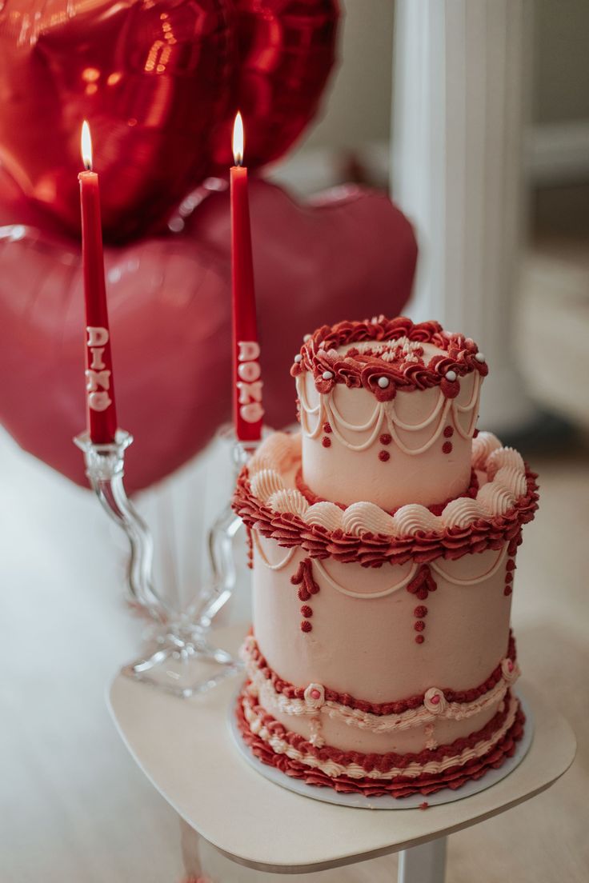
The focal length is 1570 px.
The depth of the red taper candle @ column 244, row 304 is 115.5 cm.
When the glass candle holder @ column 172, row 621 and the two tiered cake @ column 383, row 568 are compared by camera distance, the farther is the glass candle holder.
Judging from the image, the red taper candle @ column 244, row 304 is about 24.4 cm long.
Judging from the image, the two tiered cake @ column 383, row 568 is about 32.4 cm long.
